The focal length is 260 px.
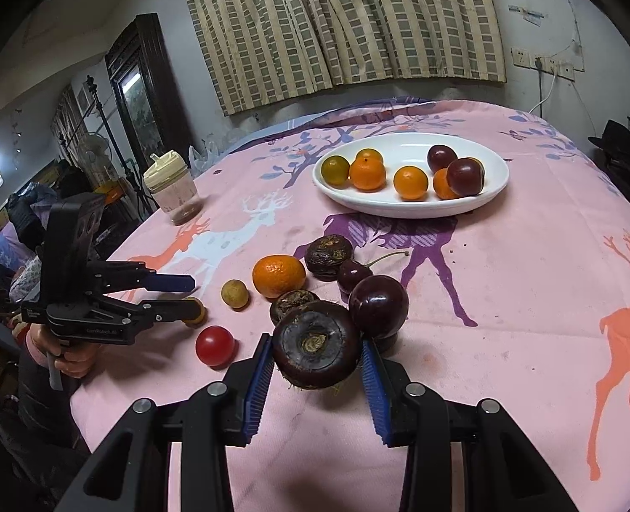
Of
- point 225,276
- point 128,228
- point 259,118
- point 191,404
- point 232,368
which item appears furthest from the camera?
point 128,228

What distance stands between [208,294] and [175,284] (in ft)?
0.130

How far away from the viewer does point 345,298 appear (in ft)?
0.649

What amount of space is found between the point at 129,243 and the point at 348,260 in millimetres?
470

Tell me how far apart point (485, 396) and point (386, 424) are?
0.092m

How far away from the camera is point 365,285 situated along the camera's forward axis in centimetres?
11.9

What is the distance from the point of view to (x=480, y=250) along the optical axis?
195 mm

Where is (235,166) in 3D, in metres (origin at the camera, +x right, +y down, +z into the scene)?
(-0.188, -0.216, 0.576)

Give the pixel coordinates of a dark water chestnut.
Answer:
[316, 350]

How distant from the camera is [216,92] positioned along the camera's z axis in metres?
1.277

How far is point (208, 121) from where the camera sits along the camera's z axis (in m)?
1.439

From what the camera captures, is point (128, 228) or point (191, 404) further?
point (128, 228)

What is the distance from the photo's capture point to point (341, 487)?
0.091 metres

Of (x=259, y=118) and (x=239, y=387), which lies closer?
(x=239, y=387)

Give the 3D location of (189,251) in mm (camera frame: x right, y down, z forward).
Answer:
(-175, -9, 331)

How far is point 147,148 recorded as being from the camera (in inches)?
58.48

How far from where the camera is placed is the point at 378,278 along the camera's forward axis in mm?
120

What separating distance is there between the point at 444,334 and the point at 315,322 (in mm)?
94
